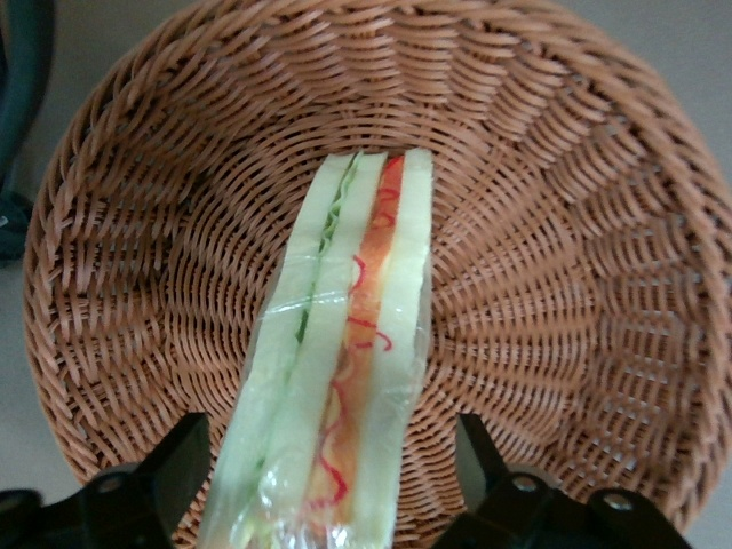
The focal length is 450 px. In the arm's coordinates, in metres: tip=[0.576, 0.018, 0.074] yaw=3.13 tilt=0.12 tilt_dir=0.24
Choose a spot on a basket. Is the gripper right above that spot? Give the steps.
Basket: at (583, 237)
Going straight down, the gripper lands at: (336, 422)
Gap right in the picture ~ 0.103 m
Gap up in the picture ~ 0.062 m
Picture right, in the arm's axes = (cos(yaw), sin(yaw)) = (cos(3.13), sin(3.13)) = (-1.000, 0.012)
Picture up, in the arm's axes = (-sin(yaw), cos(yaw)) = (-0.012, -1.000)
Move = gap right * picture right + gap up * picture up = 0.103 * (-1.000, 0.012) + 0.062 * (-0.012, -1.000) = (-0.104, -0.061) m
Goal = tip + move = (0.576, 0.018) + (-0.104, -0.061) = (0.472, -0.043) m
Length of the move = sqrt((-0.104)**2 + (-0.061)**2) = 0.121 m
Lined up (within 0.02 m)? 0.121 >= 0.02, so no
